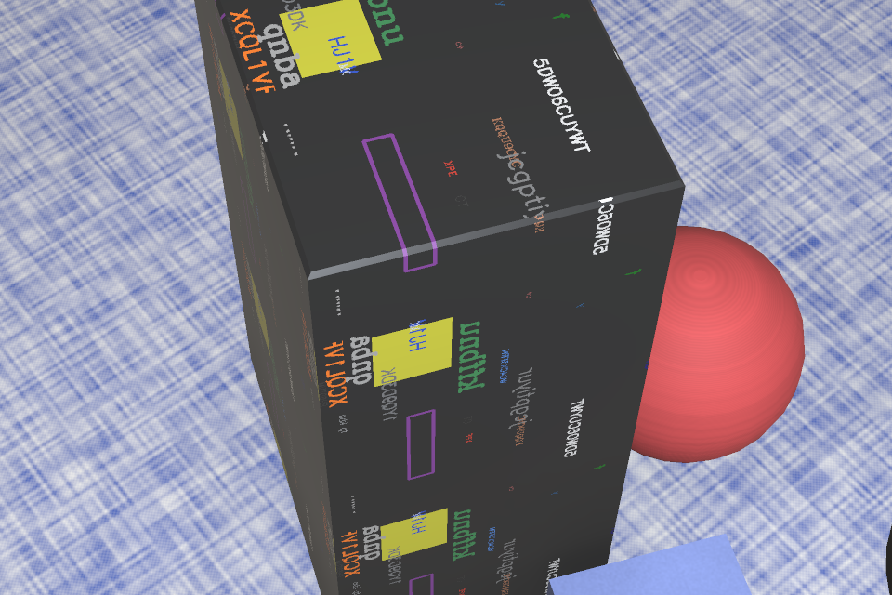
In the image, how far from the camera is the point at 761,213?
18.02 inches

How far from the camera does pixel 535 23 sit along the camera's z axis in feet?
0.910

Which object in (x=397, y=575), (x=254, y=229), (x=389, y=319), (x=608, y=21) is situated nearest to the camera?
(x=389, y=319)

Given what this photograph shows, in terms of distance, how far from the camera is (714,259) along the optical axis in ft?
1.243

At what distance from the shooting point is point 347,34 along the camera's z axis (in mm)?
275

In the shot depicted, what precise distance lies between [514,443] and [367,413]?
37mm

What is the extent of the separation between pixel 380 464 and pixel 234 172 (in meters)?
0.070

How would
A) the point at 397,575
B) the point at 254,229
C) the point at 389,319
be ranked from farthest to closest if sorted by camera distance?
the point at 397,575 > the point at 254,229 > the point at 389,319

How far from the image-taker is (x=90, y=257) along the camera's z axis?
44.7cm

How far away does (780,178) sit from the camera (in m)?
0.465

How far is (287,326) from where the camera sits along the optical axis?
30.0 cm

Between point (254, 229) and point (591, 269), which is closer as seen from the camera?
point (591, 269)

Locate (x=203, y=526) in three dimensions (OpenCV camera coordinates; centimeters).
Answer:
(-5.9, 5.5, 40.1)

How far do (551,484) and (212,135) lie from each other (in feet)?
0.613

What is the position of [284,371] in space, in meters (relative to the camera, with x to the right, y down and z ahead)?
(-0.032, 0.015, 0.332)

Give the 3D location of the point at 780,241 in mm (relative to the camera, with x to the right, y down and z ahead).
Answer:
(91, -15, 452)

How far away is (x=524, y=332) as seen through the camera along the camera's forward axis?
0.916ft

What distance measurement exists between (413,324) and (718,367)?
124mm

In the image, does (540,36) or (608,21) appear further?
(608,21)

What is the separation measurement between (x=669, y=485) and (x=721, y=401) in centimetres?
4.3

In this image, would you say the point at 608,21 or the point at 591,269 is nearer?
the point at 591,269

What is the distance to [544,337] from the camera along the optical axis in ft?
0.926

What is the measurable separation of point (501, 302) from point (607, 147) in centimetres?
3.0
